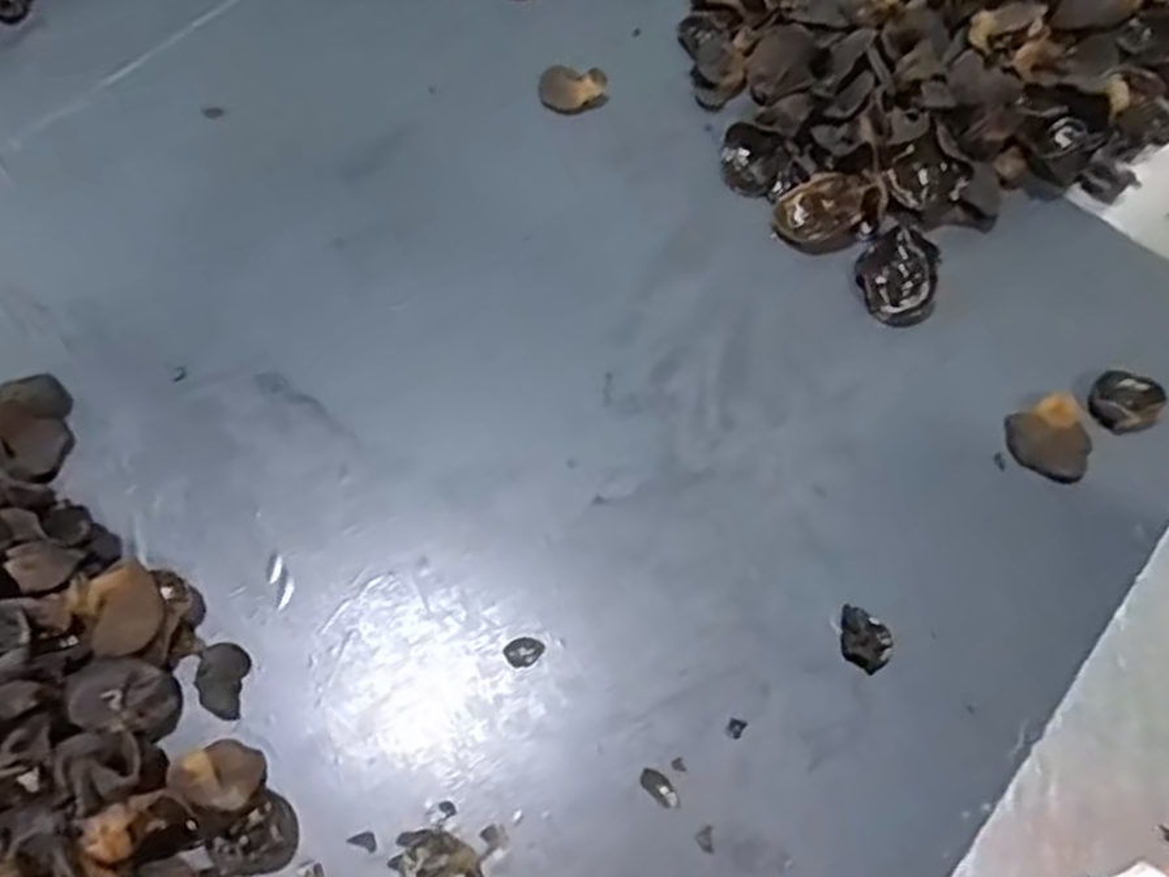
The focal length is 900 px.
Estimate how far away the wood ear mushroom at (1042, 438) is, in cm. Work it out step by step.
Edge pixels: (1057, 391), (1057, 482)
Real size ≈ 4.4 cm
Size in the image = 482 - 391 = 91 px
Depth = focal length * real size / size in the image = 900 * 4.4 / 91 = 43.5 cm
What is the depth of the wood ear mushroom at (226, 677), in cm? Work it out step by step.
Edge pixels: (223, 642), (223, 720)
Real size ≈ 3.4 cm
Size in the image = 720 - 642 = 78 px
Depth = focal length * real size / size in the image = 900 * 3.4 / 78 = 39.2 cm
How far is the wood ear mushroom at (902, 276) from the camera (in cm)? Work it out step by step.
Edge pixels: (897, 225), (897, 328)
Real size ≈ 5.3 cm
Size in the image = 328 - 225 = 103 px
Depth = focal length * real size / size in the image = 900 * 5.3 / 103 = 46.3 cm
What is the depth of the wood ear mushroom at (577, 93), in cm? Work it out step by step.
Edge pixels: (537, 89), (607, 89)
Real size ≈ 4.2 cm
Size in the image = 607 - 537 = 70 px
Depth = focal length * real size / size in the image = 900 * 4.2 / 70 = 54.0 cm
